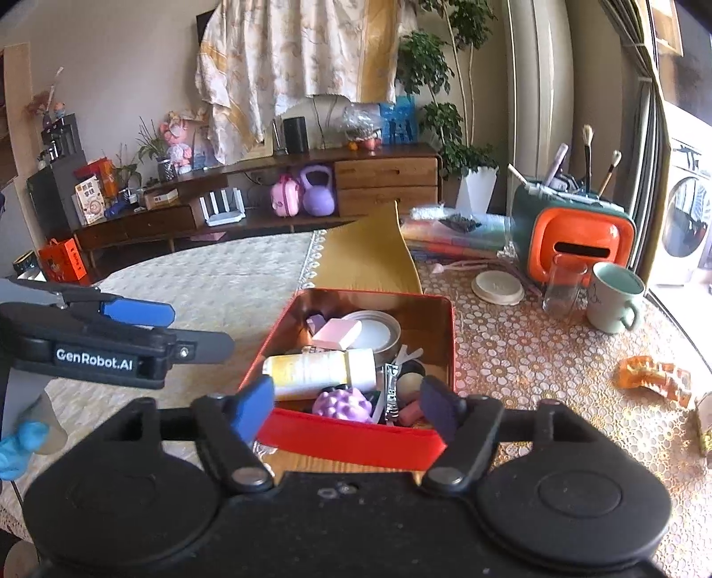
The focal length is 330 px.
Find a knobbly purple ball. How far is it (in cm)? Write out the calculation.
Pixel: (342, 405)
Edge pixels: (316, 399), (372, 407)
Apparent span = √((372 − 316)² + (407 − 399)²) = 57 px
Physical span ≈ 4.8 cm
Depth = focal length × physical span ÷ apparent span = 330 × 4.8 ÷ 57 = 27.8 cm
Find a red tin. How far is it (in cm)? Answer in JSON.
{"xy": [356, 439], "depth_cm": 24.5}
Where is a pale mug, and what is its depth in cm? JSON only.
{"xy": [616, 295], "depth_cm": 32.3}
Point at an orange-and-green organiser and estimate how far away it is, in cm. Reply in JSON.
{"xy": [574, 240], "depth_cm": 39.4}
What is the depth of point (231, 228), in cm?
174.9
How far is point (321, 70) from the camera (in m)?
1.408
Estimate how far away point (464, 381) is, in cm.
34.2
